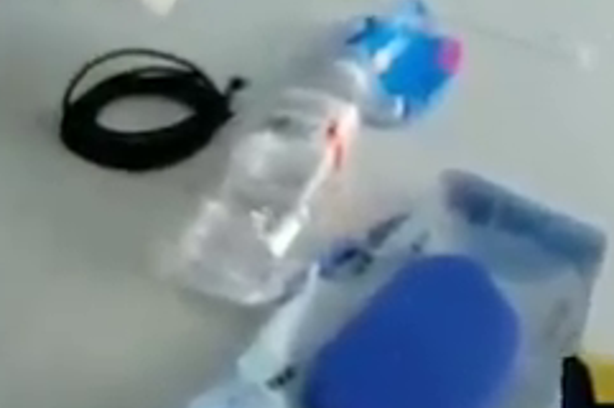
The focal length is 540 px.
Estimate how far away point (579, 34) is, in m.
0.509
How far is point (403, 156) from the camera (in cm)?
33.6
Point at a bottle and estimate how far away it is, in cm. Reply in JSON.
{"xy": [240, 253], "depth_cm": 24.7}
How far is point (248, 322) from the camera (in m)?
0.233
